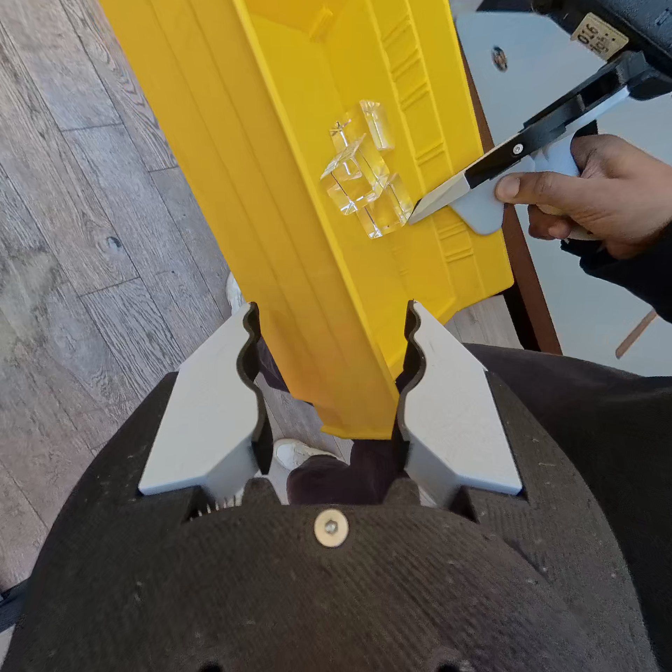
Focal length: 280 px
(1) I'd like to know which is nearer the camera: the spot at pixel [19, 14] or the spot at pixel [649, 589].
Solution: The spot at pixel [649, 589], I think.
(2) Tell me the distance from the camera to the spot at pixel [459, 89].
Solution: 0.218 m.
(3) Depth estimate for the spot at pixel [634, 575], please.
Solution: About 0.134 m from the camera.
